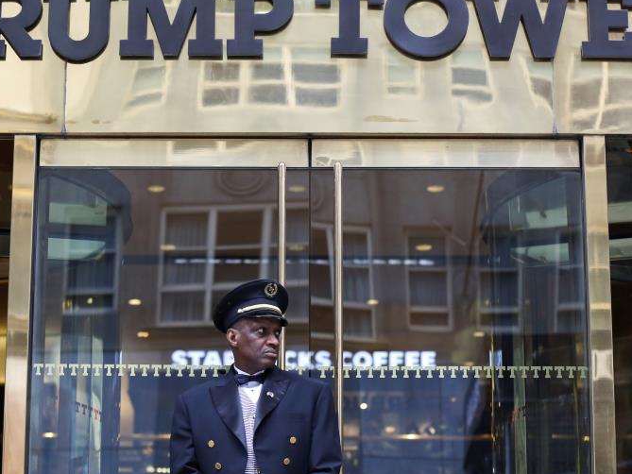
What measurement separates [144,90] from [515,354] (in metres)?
2.30

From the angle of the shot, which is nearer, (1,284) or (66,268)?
(66,268)

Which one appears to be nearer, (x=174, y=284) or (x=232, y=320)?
(x=232, y=320)

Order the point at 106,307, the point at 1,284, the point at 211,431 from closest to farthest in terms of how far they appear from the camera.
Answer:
the point at 211,431 < the point at 106,307 < the point at 1,284

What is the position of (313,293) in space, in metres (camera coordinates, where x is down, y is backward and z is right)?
(0.28, -7.53, -0.01)

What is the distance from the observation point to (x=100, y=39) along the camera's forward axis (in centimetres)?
729

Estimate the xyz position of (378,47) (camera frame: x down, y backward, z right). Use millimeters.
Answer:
(-923, -7339, 304)

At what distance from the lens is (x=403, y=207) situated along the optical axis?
7614 millimetres

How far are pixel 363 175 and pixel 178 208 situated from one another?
0.95m

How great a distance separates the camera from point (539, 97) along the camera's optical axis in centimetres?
732

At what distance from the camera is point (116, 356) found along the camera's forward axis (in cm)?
752

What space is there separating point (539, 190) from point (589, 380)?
37.9 inches

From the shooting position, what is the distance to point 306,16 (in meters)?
7.34

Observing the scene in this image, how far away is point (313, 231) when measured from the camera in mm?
7454

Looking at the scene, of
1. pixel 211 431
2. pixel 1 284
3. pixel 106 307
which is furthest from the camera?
pixel 1 284

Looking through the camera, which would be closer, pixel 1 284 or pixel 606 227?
pixel 606 227

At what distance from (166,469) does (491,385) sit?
1735 mm

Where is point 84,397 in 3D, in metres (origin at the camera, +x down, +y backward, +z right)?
(0.78, -7.35, -1.13)

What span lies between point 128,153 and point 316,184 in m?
0.93

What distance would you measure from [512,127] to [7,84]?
2.47 m

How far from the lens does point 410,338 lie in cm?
832

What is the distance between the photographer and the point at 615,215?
8152 millimetres

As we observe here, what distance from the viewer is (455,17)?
7.33m
